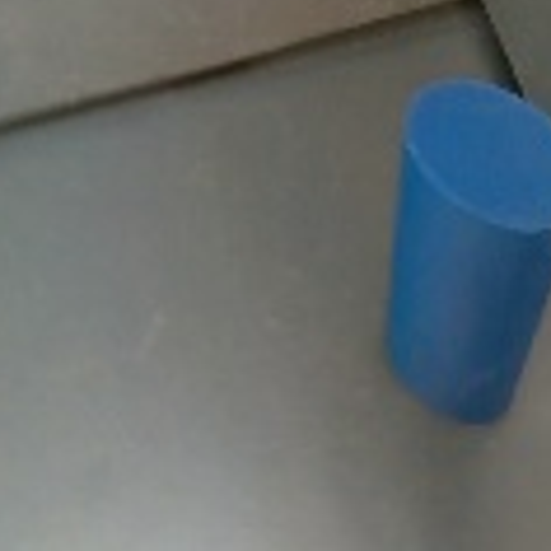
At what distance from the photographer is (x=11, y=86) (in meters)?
0.333

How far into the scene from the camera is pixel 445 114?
8.02 inches

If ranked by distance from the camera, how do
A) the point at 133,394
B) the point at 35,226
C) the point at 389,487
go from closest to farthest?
the point at 389,487, the point at 133,394, the point at 35,226

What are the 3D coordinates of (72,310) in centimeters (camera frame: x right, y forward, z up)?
(-8.0, 30.5, -1.0)

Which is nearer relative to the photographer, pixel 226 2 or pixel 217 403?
pixel 217 403

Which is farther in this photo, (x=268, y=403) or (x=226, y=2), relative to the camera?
(x=226, y=2)

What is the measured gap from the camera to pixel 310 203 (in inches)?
12.50

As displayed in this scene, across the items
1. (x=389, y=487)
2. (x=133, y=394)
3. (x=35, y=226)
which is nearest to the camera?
(x=389, y=487)

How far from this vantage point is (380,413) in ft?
0.912

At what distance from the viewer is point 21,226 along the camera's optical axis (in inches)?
12.69

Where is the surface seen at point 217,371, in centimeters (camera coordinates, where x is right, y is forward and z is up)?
(-2.1, 29.0, -2.7)

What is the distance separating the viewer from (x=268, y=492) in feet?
0.886

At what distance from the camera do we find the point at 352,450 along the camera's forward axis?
0.896ft

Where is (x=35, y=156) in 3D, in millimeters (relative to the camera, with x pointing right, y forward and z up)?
(-105, 337, 40)

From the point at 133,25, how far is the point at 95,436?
0.138 metres

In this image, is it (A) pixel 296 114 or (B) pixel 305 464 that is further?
(A) pixel 296 114

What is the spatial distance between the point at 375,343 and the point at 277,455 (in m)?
0.050

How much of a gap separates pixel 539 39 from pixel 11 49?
0.235m

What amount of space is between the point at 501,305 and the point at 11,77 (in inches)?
9.06

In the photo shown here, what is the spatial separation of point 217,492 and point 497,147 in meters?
0.139

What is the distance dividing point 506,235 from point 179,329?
148 millimetres

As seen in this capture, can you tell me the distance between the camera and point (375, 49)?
1.146 feet

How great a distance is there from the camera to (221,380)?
28.8cm
